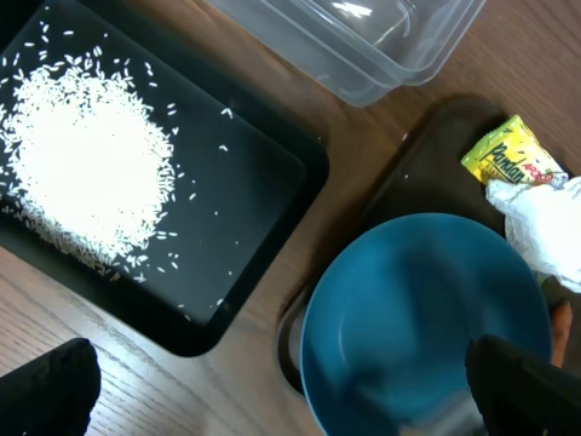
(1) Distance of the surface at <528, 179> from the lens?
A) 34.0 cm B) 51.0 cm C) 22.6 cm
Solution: A
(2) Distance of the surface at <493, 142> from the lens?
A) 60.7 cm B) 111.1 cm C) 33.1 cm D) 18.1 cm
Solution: C
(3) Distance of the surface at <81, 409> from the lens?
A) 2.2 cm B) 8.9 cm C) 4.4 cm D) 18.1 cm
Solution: B
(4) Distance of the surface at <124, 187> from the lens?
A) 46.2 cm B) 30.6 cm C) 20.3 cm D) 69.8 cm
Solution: B
